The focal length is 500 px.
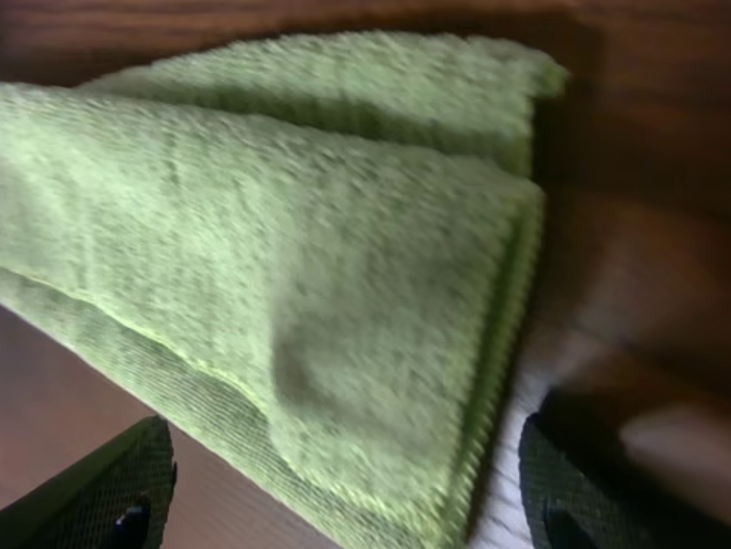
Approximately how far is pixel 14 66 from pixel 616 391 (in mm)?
243

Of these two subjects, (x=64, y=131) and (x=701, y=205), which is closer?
(x=701, y=205)

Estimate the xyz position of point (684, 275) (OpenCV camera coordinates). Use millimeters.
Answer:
(49, 0, 78)

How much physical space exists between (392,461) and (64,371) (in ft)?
0.620

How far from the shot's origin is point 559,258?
0.289 ft

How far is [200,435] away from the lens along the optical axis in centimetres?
14.1

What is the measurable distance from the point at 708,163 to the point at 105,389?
0.211m

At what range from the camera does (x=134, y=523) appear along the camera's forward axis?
0.081m

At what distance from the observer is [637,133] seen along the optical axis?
0.078 meters

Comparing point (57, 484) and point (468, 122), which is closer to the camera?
point (57, 484)

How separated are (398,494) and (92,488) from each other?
0.193 feet

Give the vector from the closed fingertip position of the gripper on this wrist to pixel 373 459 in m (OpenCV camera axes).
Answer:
(0.007, 0.003, 0.007)

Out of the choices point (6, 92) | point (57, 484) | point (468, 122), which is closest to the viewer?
point (57, 484)

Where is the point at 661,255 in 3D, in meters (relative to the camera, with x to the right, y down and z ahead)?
(0.046, -0.003, 0.079)

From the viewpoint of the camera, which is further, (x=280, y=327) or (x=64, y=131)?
(x=64, y=131)

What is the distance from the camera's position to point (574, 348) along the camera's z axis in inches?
3.52

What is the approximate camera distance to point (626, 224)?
8.1 cm

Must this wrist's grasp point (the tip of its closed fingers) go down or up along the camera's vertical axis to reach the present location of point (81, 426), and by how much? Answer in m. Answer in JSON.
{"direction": "down", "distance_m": 0.035}

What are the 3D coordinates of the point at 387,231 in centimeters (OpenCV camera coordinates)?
(0.4, -0.7, 8.6)

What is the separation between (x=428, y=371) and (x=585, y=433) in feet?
0.101

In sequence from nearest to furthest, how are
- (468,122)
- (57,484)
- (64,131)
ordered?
(57,484) → (468,122) → (64,131)

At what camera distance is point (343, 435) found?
103 millimetres

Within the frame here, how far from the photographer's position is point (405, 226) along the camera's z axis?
0.084 metres

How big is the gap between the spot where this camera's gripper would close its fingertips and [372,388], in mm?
14

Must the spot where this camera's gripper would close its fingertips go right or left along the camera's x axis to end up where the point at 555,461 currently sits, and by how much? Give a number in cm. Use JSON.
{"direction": "right", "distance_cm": 3.6}

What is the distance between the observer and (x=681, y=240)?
0.077 m

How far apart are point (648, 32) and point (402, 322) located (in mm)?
59
